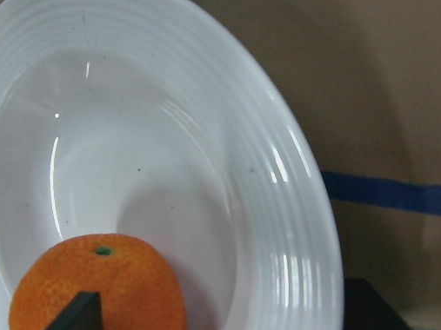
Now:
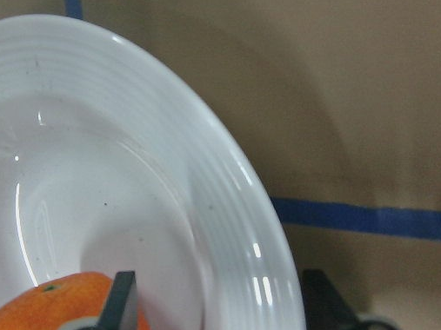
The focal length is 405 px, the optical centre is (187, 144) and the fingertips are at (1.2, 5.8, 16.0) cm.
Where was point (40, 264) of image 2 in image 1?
[69, 227]
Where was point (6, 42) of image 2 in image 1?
out of view
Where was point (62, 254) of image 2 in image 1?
[92, 218]
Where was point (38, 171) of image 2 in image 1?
[75, 132]
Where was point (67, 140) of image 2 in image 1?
[106, 101]
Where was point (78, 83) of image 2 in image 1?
[124, 40]
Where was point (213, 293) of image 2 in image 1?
[246, 260]
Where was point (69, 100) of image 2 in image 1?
[113, 58]
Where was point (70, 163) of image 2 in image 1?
[107, 126]
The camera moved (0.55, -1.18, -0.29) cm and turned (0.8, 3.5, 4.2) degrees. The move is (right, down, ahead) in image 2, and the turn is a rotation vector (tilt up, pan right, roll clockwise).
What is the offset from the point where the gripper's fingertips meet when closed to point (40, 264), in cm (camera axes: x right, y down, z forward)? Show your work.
Match in image 1: (69, 227)
Lens distortion: small
Corrected for the turn = (69, 227) rotated by (-0.8, -3.5, -4.2) degrees = (48, 244)
Disparity in y = 244 − 264 = -20 px
Pixels from centre = 244 − 144 = 100 px
Depth = (focal length × move down − pixels from centre × move ahead) ÷ disparity = (405 × (-1.18) − 100 × (-0.29)) ÷ (-20) = (-477.9 − (-29)) ÷ (-20) = -448.9 ÷ (-20) = 22.4 cm
Right of the camera = (x − centre x) × depth ÷ focal length = (40 − 187) × 22.4 ÷ 405 = -8.1 cm
Down from the camera = (y − centre y) × depth ÷ focal length = (264 − 144) × 22.4 ÷ 405 = 6.6 cm
Offset = (right, down, depth) − fingertips = (-8.1, 6.6, 22.4) − (1.2, 5.8, 16.0) = (-9.3, 0.8, 6.4) cm
Between the fingers? no
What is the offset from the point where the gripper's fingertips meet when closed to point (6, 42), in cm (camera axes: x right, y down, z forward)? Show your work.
Match in image 1: out of view, so can't triangulate
Depth by eye ≈ 16.3 cm
Right of the camera = (x − centre x) × depth ÷ focal length = (6 − 187) × 16.3 ÷ 405 = -7.3 cm
Down from the camera = (y − centre y) × depth ÷ focal length = (42 − 144) × 16.3 ÷ 405 = -4.1 cm
Offset = (right, down, depth) − fingertips = (-7.3, -4.1, 16.3) − (1.2, 5.8, 16.0) = (-8.5, -9.9, 0.3) cm
Between the fingers? no
